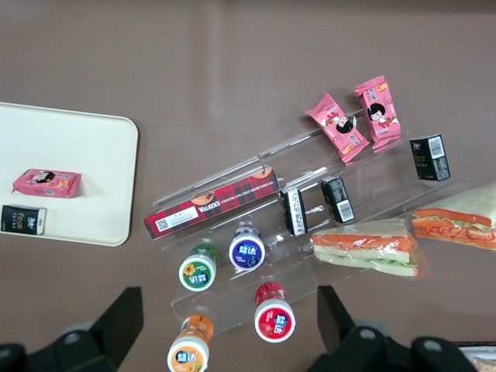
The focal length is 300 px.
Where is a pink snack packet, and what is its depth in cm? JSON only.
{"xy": [328, 114], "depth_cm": 53.9}
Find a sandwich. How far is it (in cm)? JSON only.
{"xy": [380, 246], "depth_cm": 39.2}
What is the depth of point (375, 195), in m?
0.618
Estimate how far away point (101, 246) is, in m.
0.623
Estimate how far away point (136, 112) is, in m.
0.604
